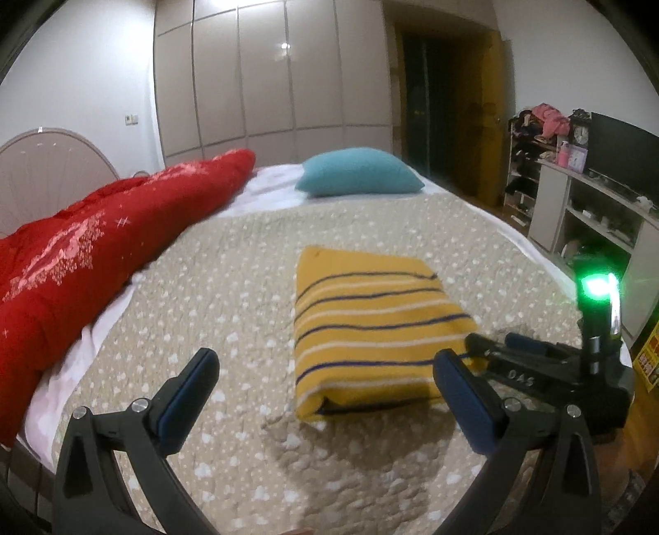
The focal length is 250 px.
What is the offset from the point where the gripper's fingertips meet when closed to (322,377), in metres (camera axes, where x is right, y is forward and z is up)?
(-0.004, 0.069, -0.052)

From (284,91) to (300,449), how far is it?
2.143m

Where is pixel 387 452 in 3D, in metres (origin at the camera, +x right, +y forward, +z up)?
(0.055, 0.185, -0.164)

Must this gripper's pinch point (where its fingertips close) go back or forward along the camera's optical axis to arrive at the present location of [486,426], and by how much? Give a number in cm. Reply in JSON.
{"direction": "back", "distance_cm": 7.3}

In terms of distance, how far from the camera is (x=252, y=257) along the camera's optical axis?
0.506 metres

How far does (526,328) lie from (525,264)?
0.628 feet

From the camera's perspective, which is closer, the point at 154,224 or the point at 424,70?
the point at 154,224

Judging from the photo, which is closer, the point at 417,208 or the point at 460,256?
the point at 460,256

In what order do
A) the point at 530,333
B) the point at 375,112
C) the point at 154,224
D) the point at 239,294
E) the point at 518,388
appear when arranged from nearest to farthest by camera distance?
the point at 518,388 → the point at 530,333 → the point at 239,294 → the point at 154,224 → the point at 375,112

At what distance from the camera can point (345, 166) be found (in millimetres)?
745

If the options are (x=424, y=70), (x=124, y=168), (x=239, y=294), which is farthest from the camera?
(x=424, y=70)

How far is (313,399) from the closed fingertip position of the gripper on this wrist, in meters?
0.106

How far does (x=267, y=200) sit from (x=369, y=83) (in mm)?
1593

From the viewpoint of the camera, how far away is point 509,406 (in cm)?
6.0

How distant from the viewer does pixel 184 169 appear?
0.765m

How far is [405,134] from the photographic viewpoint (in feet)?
8.445

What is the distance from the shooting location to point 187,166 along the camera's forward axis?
0.802m

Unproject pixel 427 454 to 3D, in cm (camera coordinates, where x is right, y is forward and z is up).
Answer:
(9.1, 17.4, -16.4)

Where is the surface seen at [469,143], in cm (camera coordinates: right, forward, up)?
(167.5, 234.4, 155.1)

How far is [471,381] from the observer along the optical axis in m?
0.078

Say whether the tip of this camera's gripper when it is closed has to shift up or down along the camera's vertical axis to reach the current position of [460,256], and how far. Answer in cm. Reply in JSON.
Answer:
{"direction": "up", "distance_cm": 7.0}

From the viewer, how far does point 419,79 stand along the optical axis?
2218mm

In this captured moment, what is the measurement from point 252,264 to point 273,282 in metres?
0.083

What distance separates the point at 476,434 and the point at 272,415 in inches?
8.68

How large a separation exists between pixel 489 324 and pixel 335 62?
2123 millimetres

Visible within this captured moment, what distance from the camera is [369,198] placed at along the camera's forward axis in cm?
74.2

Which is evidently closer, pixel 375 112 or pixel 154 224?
pixel 154 224
